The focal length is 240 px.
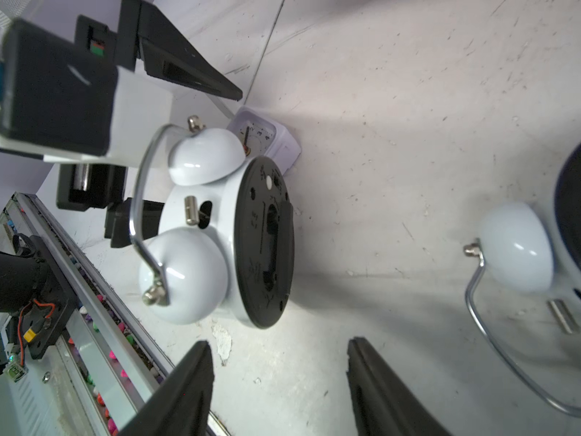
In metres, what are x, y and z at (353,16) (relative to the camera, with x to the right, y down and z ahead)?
(0.059, -0.179, 0.233)

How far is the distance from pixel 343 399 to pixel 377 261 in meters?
0.075

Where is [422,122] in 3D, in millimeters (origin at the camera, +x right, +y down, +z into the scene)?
(90, -61, 171)

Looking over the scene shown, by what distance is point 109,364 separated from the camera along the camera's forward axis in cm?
22.4

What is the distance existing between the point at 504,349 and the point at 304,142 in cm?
17.1

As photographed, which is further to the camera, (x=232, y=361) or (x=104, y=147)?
(x=232, y=361)

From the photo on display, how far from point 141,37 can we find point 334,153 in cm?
14.4

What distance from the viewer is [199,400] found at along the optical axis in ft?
0.245

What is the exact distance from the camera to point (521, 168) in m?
0.141

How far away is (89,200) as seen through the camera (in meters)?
0.148

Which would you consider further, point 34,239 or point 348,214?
point 34,239

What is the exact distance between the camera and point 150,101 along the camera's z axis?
0.290 ft

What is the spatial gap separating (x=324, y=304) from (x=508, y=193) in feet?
0.389

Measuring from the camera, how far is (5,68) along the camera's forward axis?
0.064 m

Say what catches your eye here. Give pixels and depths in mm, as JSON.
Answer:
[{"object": "twin-bell clock", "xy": [235, 233], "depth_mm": 99}]

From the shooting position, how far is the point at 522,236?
0.101 m

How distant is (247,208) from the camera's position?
0.106 metres

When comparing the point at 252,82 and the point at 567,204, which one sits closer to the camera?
the point at 567,204
